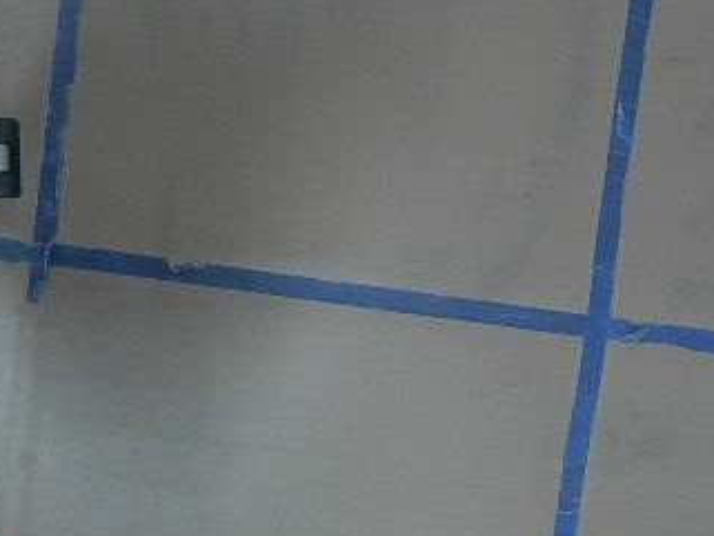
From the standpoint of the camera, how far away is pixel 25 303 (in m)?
0.48

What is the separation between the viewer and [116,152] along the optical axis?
1.540ft

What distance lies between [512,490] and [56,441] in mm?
204

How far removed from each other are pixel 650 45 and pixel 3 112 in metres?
0.28

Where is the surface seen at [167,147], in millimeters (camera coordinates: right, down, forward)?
(-81, -52, 467)

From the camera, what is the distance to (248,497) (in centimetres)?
46.9

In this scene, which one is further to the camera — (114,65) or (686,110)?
(114,65)

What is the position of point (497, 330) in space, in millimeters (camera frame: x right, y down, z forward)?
(62, 27, 453)

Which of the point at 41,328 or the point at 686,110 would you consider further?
the point at 41,328

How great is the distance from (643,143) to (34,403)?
0.29m

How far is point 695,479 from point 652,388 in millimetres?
46

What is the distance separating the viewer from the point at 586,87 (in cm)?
44.5

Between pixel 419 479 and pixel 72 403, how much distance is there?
0.516 feet

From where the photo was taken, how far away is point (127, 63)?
1.533 ft

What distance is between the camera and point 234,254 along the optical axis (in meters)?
0.47

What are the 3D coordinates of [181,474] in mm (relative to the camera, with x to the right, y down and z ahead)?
(-78, 93, 472)

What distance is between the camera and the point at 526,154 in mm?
449

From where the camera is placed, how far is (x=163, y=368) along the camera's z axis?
1.545 feet

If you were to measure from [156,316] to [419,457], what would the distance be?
0.13m

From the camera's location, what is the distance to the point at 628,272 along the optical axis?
0.45 meters
